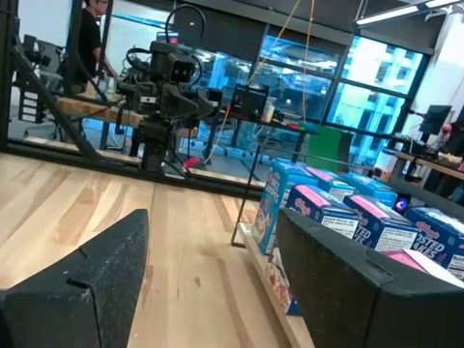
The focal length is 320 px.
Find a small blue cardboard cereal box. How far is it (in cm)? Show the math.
Location: (311, 201)
Edges: (292, 191), (357, 225)
Span in pixels = sqrt((357 - 292)^2 + (225 - 191)^2) = 73 px
Physical span: about 7.5 cm
Depth = focal length * physical span / span in pixels = 320 * 7.5 / 73 = 32.9 cm
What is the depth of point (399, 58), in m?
4.167
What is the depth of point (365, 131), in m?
4.299
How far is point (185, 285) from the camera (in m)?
0.382
